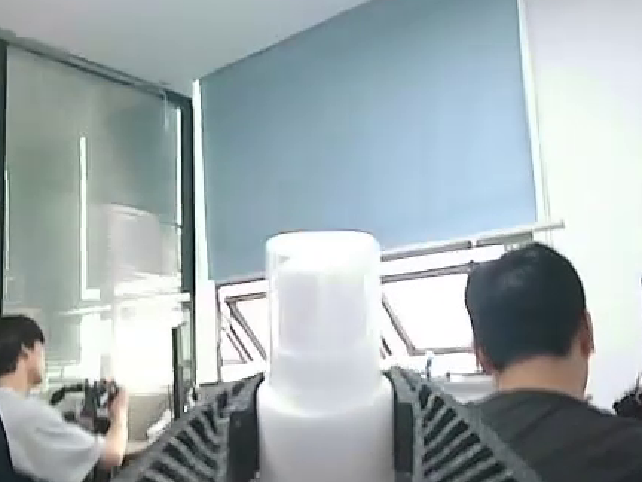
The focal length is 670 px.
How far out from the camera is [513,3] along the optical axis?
2446 mm

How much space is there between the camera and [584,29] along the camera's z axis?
225.3 centimetres

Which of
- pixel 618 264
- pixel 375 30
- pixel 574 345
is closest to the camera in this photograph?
pixel 574 345

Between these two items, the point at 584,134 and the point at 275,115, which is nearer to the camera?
the point at 584,134

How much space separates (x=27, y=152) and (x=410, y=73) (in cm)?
176.9

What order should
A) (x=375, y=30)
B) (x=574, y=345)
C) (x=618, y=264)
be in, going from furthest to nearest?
1. (x=375, y=30)
2. (x=618, y=264)
3. (x=574, y=345)

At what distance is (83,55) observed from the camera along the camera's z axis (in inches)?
134.26

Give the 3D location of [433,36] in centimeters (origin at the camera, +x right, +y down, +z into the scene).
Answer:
(44.3, -80.5, 266.0)

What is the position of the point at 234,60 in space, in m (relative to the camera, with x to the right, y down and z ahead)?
(-0.421, -0.886, 3.415)

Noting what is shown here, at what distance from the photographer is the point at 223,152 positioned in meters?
3.451

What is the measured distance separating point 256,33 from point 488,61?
3.891 ft

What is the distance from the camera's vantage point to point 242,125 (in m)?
3.370

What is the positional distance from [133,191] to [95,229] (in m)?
0.279

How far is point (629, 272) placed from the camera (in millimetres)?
2060

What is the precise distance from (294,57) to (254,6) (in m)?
0.287

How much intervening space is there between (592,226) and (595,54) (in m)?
0.583

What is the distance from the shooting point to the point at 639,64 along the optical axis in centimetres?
211.7

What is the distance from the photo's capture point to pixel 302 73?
312.9cm

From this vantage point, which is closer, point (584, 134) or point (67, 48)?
point (584, 134)

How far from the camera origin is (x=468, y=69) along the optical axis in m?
2.540

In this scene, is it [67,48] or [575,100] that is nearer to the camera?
[575,100]

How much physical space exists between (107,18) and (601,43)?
2.097 metres

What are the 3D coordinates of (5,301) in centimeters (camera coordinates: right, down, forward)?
(-135.5, 26.4, 304.5)
